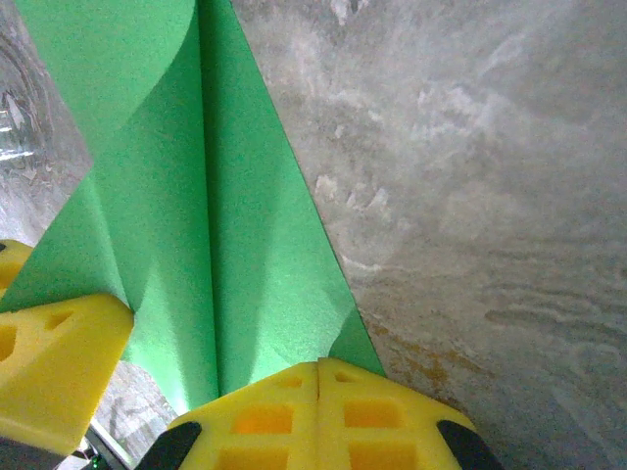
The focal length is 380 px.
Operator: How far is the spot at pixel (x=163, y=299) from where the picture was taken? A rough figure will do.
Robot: 11 cm
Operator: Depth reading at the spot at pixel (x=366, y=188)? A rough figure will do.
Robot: 7 cm
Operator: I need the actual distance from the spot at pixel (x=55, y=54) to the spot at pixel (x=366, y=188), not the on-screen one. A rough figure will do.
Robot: 14 cm
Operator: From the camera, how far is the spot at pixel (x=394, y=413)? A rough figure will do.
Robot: 7 cm
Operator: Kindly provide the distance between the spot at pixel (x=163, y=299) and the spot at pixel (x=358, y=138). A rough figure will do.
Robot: 7 cm
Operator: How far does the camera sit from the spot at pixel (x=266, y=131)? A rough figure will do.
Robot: 8 cm
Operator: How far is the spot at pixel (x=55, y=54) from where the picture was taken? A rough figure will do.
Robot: 14 cm
